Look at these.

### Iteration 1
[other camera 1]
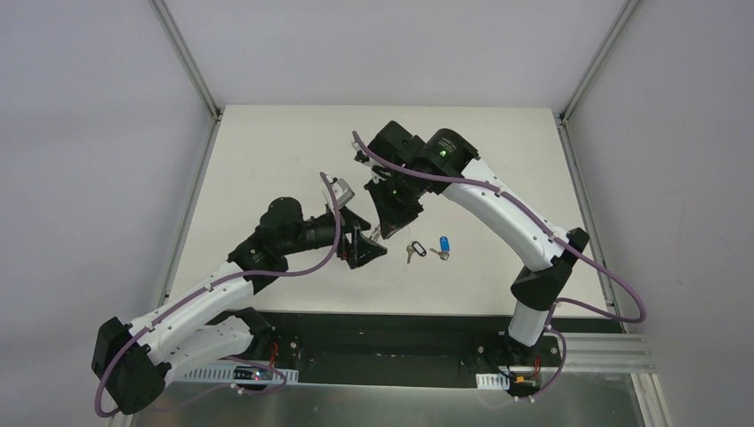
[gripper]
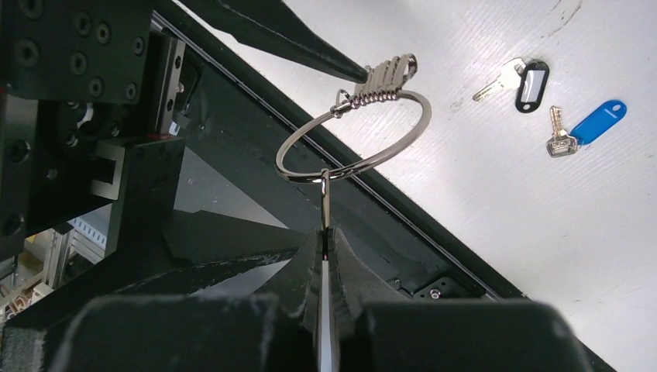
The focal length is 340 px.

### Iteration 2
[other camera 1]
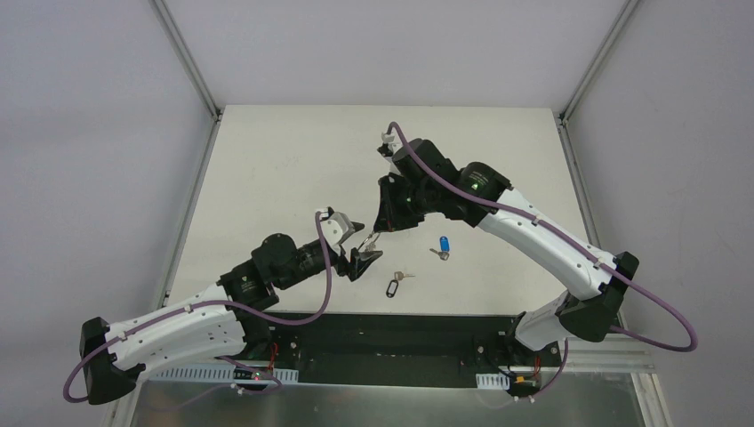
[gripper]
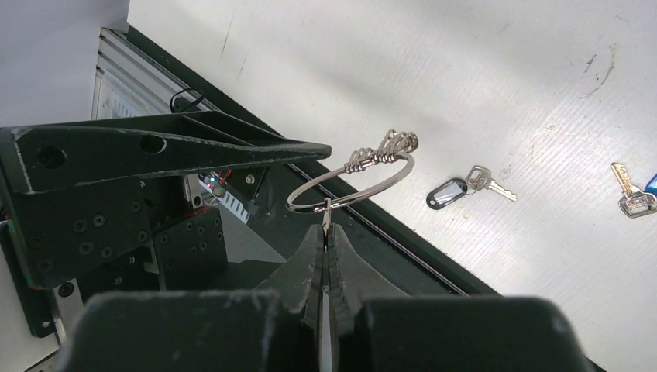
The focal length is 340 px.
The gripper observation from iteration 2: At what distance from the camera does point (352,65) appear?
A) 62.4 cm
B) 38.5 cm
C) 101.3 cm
B
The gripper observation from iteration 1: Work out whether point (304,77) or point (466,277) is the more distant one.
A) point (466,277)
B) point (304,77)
A
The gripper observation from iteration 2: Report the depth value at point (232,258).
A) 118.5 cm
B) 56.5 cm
B
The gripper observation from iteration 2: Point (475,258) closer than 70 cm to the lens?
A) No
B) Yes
B
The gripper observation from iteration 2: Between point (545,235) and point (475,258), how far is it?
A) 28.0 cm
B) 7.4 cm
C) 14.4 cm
B
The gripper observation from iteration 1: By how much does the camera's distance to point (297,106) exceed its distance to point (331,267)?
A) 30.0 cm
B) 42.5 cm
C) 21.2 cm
A
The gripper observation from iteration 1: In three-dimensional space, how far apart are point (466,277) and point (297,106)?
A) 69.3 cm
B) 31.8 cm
B
